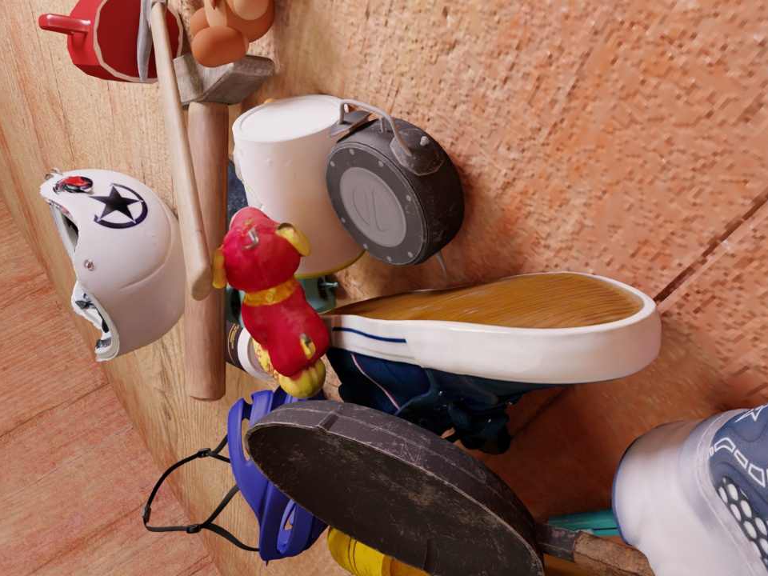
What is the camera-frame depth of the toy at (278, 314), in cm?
49.1
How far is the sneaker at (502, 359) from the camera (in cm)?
43.9
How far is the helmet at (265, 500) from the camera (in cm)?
80.2
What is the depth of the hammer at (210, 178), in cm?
62.7
